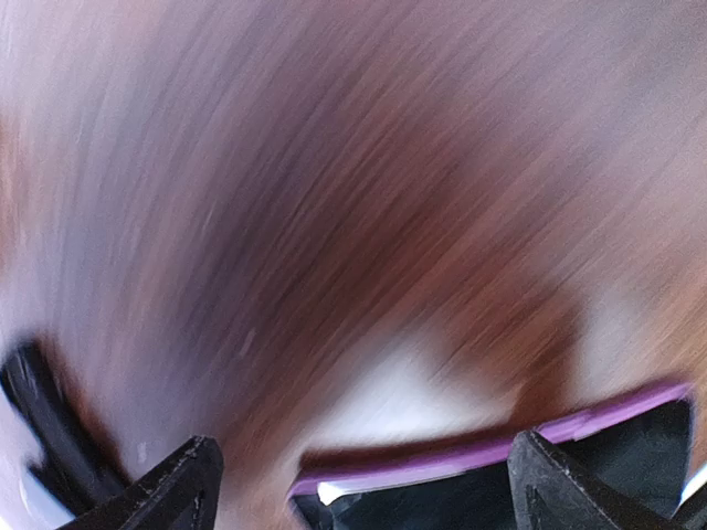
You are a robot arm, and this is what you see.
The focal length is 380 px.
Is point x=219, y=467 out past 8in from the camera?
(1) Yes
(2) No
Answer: (2)
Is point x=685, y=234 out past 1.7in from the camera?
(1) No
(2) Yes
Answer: (2)
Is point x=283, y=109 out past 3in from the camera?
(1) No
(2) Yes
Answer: (2)
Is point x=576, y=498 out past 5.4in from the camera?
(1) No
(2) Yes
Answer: (1)
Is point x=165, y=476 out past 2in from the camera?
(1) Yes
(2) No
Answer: (1)
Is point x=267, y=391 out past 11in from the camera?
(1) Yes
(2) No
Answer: (2)
